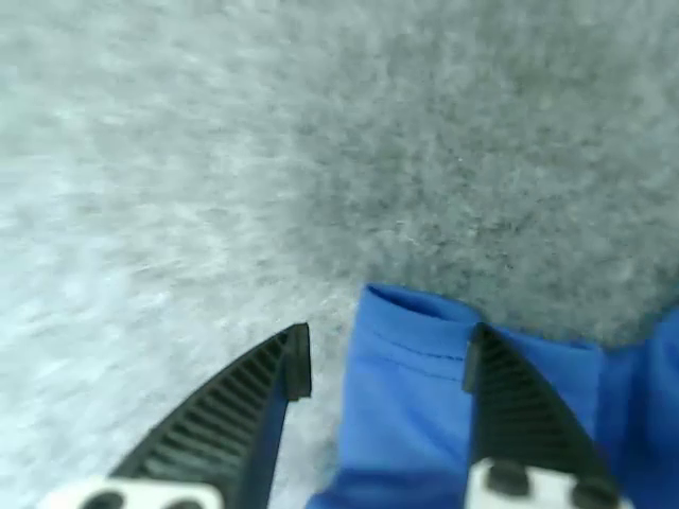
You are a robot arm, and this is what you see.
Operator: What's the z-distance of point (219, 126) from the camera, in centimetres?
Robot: About 13.6 centimetres.
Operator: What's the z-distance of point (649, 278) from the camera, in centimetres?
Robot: About 13.6 centimetres.
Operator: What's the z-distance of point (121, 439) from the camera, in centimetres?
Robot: About 16.3 centimetres.
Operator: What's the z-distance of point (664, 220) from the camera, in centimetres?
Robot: About 13.2 centimetres.
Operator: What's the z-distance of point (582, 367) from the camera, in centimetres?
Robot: About 13.1 centimetres.
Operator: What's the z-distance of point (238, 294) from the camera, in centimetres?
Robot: About 14.7 centimetres.
